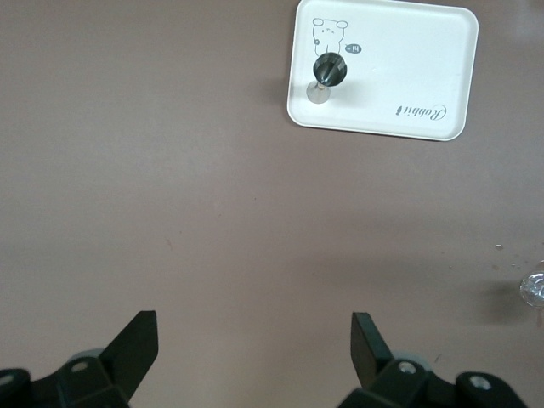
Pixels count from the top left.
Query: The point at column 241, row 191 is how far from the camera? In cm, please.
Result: 58.2 centimetres.
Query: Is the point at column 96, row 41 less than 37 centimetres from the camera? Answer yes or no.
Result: No.
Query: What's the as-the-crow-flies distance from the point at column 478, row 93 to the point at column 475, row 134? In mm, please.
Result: 70 millimetres.
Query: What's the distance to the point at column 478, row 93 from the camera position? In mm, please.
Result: 566 millimetres.
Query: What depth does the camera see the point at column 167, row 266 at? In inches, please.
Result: 23.4 inches.
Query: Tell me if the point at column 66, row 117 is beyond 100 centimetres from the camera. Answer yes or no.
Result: No.
